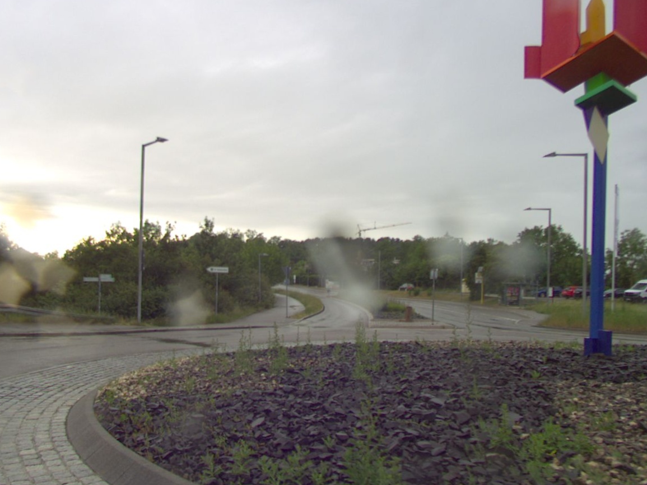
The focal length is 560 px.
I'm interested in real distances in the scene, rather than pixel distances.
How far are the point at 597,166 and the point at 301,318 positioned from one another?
89.4ft

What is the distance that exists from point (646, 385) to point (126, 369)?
886cm

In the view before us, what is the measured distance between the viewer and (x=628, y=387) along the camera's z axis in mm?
6834

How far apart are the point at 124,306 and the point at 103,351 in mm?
17334

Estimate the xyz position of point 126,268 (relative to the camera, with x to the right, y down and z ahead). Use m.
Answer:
(-14.39, 1.83, 39.28)

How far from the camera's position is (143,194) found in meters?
25.4

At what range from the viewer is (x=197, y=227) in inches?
1951

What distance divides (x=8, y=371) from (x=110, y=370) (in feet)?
6.48

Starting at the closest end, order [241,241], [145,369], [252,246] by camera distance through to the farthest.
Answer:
[145,369], [241,241], [252,246]

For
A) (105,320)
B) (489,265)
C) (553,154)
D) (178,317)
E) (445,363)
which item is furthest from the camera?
(489,265)

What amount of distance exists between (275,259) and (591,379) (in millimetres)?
63932

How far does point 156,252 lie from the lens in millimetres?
35532

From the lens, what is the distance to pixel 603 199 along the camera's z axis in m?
9.52

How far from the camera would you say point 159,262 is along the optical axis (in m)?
35.0

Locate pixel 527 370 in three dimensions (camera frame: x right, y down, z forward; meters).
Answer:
(2.67, 1.67, 7.82)

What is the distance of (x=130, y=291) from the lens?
30410mm

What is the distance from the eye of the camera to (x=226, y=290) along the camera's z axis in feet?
141

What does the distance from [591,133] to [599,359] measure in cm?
340

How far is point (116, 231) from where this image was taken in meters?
37.3

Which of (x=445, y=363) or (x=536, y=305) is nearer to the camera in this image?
(x=445, y=363)

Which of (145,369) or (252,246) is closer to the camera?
(145,369)

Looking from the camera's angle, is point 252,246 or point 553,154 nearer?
point 553,154

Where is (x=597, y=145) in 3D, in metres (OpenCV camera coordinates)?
(4.21, -1.46, 9.54)
